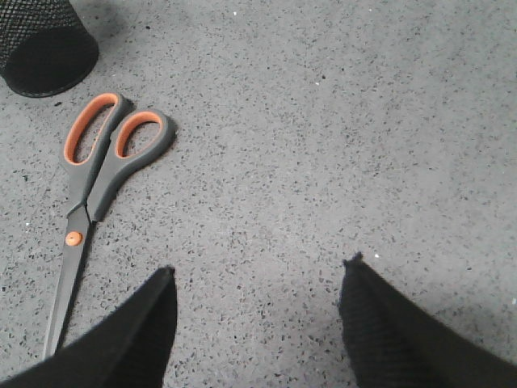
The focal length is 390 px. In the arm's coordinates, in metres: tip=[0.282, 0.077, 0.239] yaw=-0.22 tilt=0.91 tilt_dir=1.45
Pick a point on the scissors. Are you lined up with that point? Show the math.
Scissors: at (98, 177)
Going straight down, the gripper lands at: (291, 355)
Error right in the image ≈ -0.127 m
Error up in the image ≈ 0.118 m
Image right, in the arm's axes = (cos(yaw), sin(yaw)) = (cos(-0.22), sin(-0.22)) = (0.976, -0.218)
Image up, in the arm's axes = (-sin(yaw), cos(yaw)) = (0.218, 0.976)
Move = error right · image right + error up · image up = -0.127 · (0.976, -0.218) + 0.118 · (0.218, 0.976) = (-0.098, 0.143) m
New position = tip + move = (0.282, 0.077) + (-0.098, 0.143) = (0.184, 0.220) m
Length of the move = √((-0.098)² + 0.143²) = 0.173 m
Lined up (within 0.02 m)? 0.173 ≥ 0.02, so no
